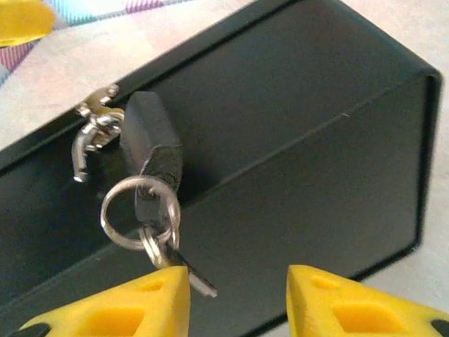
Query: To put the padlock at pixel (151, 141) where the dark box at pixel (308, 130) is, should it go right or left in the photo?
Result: Right
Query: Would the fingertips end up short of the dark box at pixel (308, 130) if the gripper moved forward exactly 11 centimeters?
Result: No
